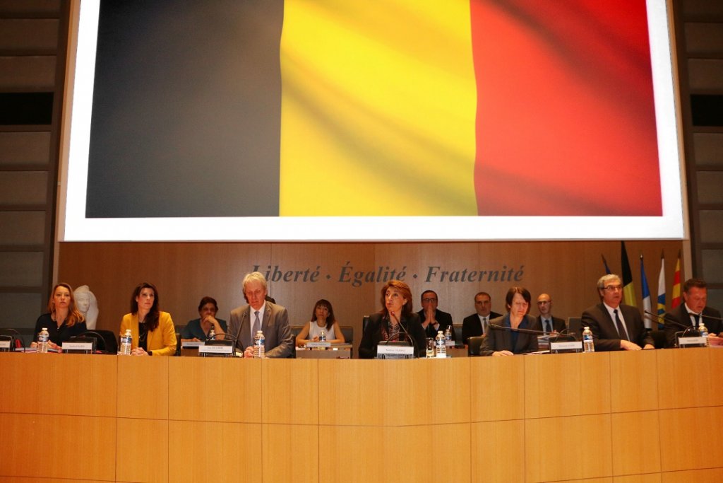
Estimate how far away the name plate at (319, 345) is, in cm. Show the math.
Opposite edges: (305, 345), (331, 346)
Actual span ~ 16.7 cm
Span in pixels = sqrt((331 - 305)**2 + (346 - 345)**2) = 26 px
Focal length ~ 660 px
Distance from the camera = focal length * actual span / span in pixels = 660 * 16.7 / 26 = 423.9 cm
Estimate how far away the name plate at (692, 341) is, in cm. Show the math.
Opposite edges: (677, 342), (707, 341)
Actual span ~ 17.5 cm
Span in pixels = sqrt((707 - 677)**2 + (342 - 341)**2) = 30 px
Distance from the camera = focal length * actual span / span in pixels = 660 * 17.5 / 30 = 385.0 cm
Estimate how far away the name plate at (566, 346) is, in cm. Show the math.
Opposite edges: (550, 346), (582, 346)
Actual span ~ 17.8 cm
Span in pixels = 582 - 550 = 32 px
Distance from the camera = focal length * actual span / span in pixels = 660 * 17.8 / 32 = 367.1 cm
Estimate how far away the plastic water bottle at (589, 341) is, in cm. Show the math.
Opposite edges: (587, 326), (589, 352)
Actual span ~ 14.8 cm
Span in pixels = sqrt((589 - 587)**2 + (352 - 326)**2) = 26 px
Distance from the camera = focal length * actual span / span in pixels = 660 * 14.8 / 26 = 375.7 cm
